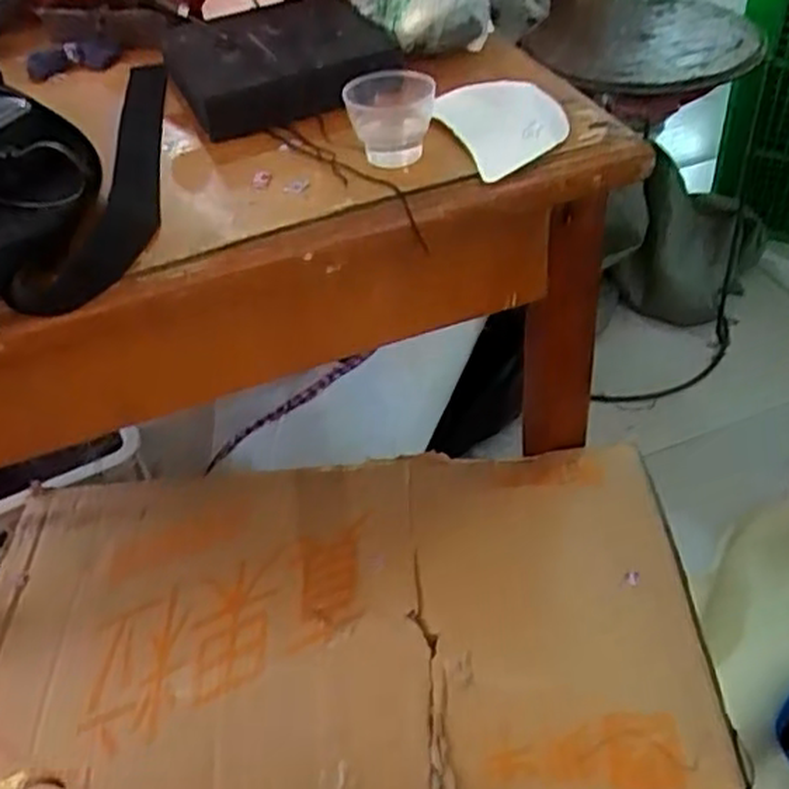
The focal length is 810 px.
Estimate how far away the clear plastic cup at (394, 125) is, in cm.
51.0
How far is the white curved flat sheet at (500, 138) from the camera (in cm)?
53.6
